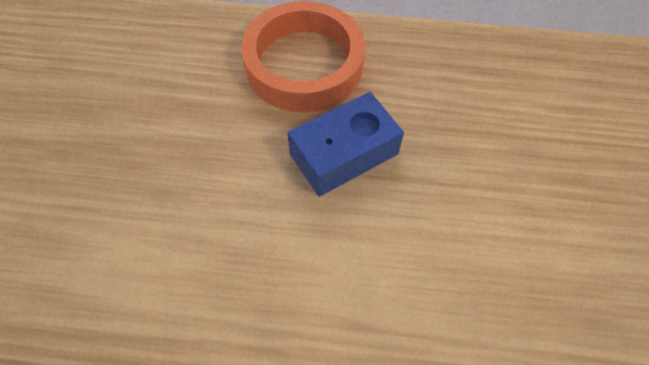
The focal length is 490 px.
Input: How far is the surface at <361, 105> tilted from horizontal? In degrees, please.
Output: Approximately 0°
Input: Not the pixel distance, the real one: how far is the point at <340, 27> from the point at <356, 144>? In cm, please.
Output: Approximately 12.3 cm
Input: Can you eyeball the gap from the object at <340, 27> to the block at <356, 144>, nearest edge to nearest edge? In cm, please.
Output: Approximately 2.1 cm
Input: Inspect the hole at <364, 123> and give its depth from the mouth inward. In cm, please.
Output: Approximately 0.8 cm
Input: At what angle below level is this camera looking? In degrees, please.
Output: Approximately 61°
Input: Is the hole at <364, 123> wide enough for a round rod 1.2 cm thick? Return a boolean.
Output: True
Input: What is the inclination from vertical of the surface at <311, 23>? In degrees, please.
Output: Approximately 0°
